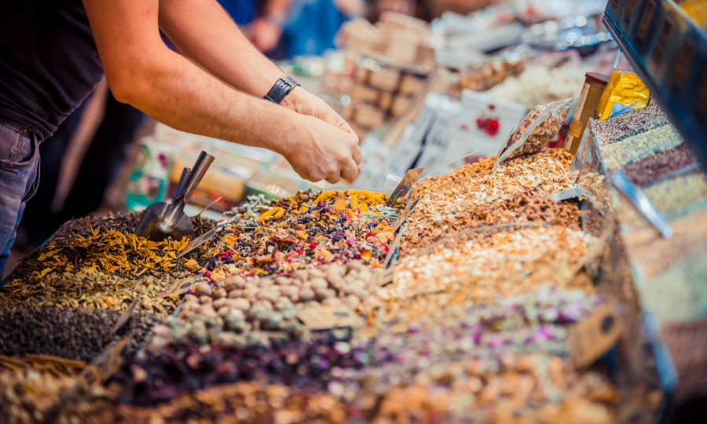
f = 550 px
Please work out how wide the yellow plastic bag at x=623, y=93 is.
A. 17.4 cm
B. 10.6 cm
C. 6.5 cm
B. 10.6 cm
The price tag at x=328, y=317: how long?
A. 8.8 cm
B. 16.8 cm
A. 8.8 cm
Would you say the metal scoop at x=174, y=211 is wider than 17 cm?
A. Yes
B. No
B. No
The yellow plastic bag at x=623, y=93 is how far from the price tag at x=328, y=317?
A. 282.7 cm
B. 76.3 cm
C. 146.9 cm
B. 76.3 cm
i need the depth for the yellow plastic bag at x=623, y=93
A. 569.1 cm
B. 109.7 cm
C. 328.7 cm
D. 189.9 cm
B. 109.7 cm
